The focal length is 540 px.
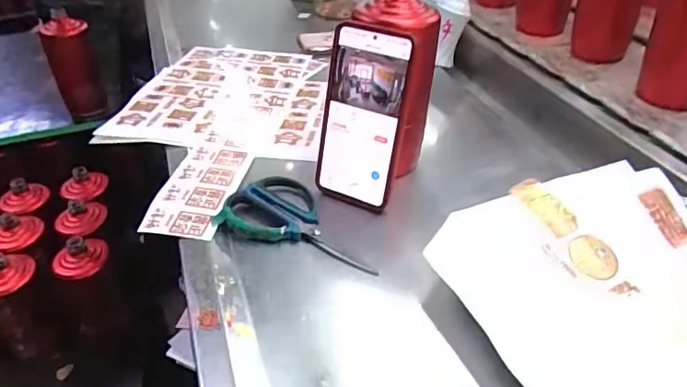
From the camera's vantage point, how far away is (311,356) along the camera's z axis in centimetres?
38.6

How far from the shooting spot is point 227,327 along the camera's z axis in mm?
406

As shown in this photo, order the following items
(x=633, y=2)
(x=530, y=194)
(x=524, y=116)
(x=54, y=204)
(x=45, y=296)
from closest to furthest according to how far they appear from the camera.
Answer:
(x=530, y=194) < (x=524, y=116) < (x=633, y=2) < (x=45, y=296) < (x=54, y=204)

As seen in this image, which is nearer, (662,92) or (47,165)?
(662,92)

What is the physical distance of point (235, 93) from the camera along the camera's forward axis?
29.34 inches

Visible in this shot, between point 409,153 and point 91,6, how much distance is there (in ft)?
4.146

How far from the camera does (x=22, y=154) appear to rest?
1091mm

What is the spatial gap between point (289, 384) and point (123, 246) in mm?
771

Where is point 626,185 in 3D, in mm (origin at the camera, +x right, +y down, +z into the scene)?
(264, -7, 503)

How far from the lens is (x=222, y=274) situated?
1.492 ft

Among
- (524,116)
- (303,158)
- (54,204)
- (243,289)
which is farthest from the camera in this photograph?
(54,204)

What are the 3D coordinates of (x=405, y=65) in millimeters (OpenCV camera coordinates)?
(55, -113, 479)

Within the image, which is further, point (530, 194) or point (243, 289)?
point (530, 194)

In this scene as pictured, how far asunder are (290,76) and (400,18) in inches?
12.59

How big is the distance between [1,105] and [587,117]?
1.201m

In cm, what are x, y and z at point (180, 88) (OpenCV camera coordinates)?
(-22.3, -14.3, 73.5)

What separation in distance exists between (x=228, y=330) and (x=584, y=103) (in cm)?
51.5

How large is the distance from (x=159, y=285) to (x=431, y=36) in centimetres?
76.3

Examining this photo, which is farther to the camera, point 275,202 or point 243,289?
point 275,202

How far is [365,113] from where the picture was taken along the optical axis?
0.503m

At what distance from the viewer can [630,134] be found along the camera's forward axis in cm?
61.8

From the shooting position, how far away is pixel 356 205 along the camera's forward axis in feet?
1.752

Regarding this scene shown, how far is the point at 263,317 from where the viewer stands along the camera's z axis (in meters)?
0.418
